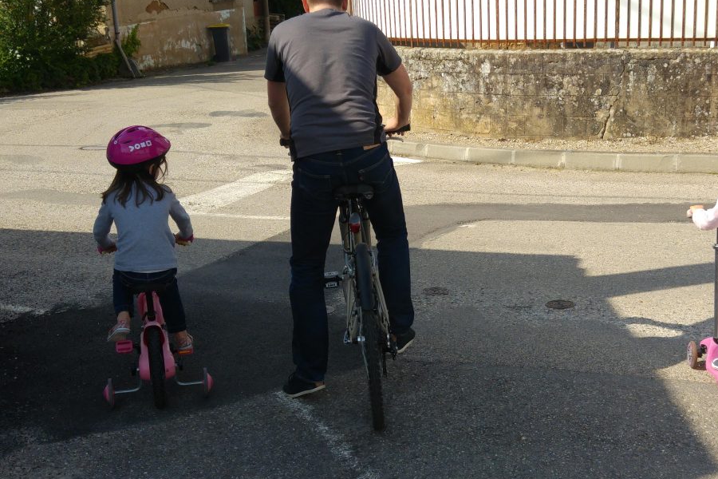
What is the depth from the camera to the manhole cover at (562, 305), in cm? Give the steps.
Edges: (545, 304), (575, 304)
Physical size across the view ≈ 18.1 cm
Size in the image = 575 − 545 = 30 px
Focal length ≈ 930 px
Distance from the camera = focal length × physical size ÷ size in the image = 930 × 18.1 ÷ 30 = 561.1 cm
